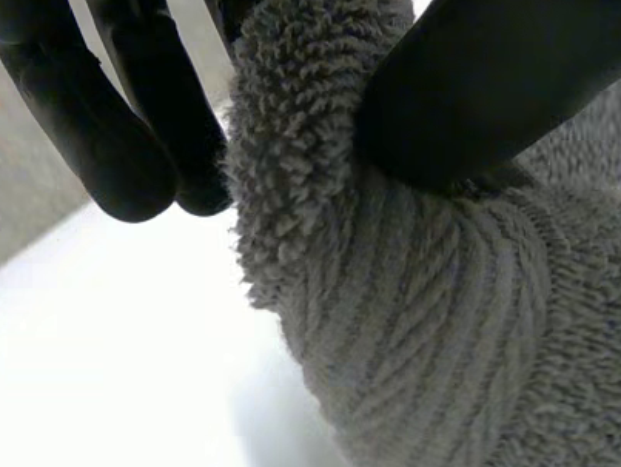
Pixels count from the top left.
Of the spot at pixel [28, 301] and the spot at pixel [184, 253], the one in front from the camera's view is the spot at pixel [184, 253].
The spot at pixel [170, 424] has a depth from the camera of 31.7 centimetres.
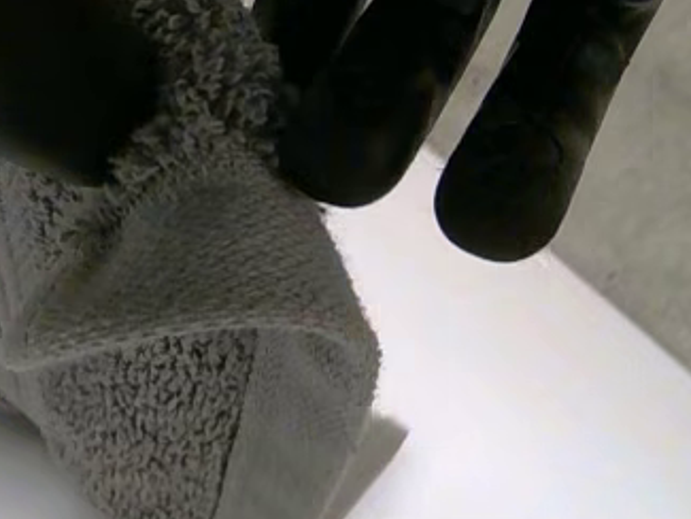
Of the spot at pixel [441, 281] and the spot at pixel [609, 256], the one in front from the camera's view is the spot at pixel [441, 281].
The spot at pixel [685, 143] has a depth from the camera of 65.4 centimetres.
